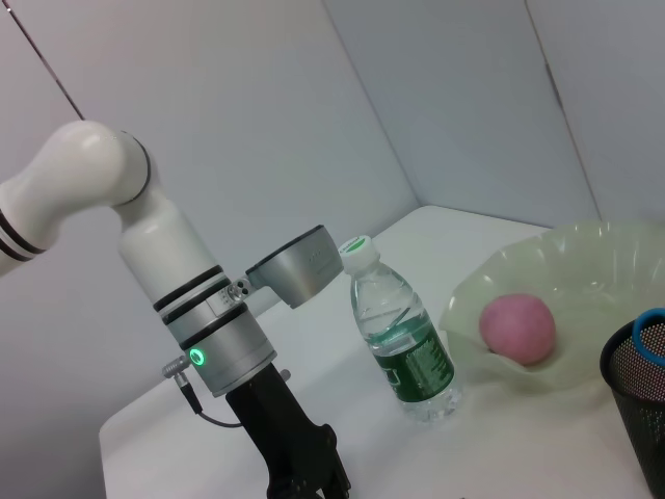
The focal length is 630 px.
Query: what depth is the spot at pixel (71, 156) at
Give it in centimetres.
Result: It's 41.3 cm away.
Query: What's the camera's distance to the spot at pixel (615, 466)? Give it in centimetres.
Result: Roughly 44.1 cm.
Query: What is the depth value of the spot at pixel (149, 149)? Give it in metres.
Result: Approximately 0.859 m.
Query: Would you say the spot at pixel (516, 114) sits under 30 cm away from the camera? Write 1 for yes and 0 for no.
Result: 0
